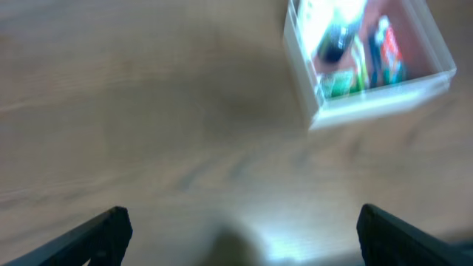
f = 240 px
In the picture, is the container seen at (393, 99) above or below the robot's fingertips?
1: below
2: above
2
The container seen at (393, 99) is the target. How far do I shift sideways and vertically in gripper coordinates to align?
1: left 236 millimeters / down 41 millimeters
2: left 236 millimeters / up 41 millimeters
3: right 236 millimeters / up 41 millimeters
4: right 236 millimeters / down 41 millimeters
4
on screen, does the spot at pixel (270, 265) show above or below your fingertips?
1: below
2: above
1
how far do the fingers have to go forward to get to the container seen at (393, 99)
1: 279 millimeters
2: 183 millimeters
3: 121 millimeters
1
